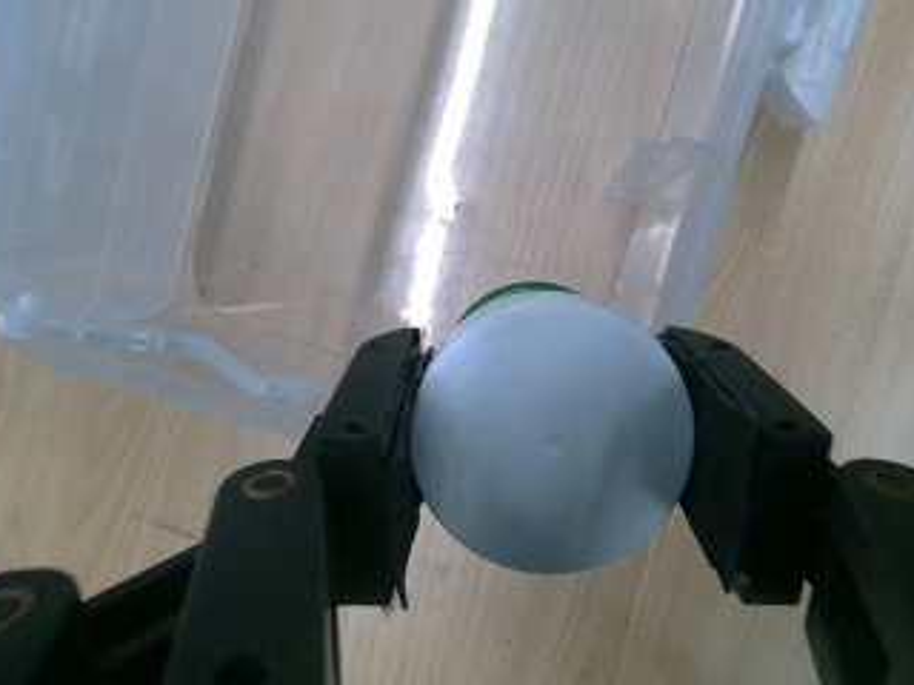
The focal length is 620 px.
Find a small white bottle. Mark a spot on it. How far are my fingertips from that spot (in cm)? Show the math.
Where the fingertips would meet: at (530, 384), depth ~ 11.4 cm
Small white bottle: at (552, 435), depth ~ 8.0 cm
Forward = object depth - fingertip depth = 8.0 - 11.4 = -3.4 cm
Right of the fingertips ~ 0.0 cm
Down from the fingertips ~ 0.5 cm
Distance = sqrt(forward**2 + right**2 + down**2) = sqrt((-3.4)**2 + 0.0**2 + 0.5**2) = 3.4 cm
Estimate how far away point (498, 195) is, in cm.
25.0
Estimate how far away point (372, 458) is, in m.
0.072
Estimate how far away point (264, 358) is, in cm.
26.4
